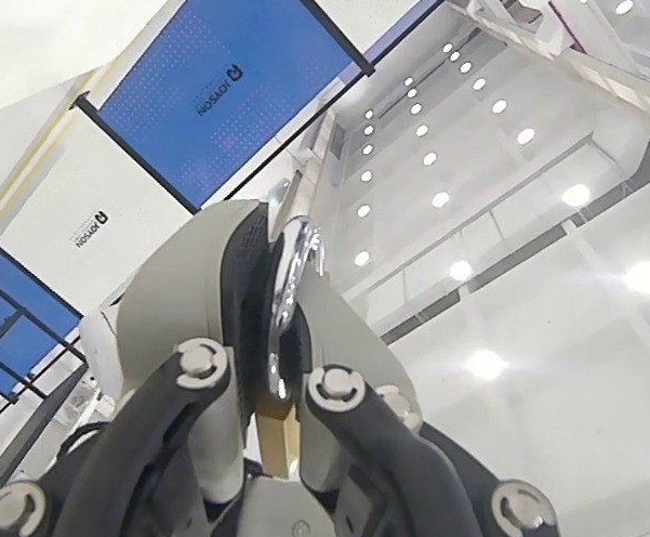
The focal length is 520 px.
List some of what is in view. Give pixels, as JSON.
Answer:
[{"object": "bright silver shackle", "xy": [294, 275]}]

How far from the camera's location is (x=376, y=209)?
1120.4 cm

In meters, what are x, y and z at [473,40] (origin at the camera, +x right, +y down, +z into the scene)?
(3.325, -5.111, 11.757)

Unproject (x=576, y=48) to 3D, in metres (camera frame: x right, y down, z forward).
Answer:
(4.756, -4.154, 9.964)

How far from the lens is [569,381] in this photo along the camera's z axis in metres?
7.49

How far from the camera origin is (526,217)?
9.35 m

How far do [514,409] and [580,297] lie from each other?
1.96 metres

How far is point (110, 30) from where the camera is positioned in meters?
0.50

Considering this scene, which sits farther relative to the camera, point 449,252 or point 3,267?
point 449,252

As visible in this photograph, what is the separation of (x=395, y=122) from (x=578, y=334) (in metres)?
6.52

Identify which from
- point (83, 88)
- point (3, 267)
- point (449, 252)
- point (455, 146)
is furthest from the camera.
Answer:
point (455, 146)

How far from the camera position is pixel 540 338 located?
26.381ft

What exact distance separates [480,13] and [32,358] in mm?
10699

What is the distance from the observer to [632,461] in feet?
21.45

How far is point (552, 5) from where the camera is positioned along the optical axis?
31.502 feet

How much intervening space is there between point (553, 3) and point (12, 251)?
9746 mm

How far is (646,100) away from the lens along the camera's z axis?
327.94 inches

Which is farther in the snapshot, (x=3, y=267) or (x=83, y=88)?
(x=3, y=267)
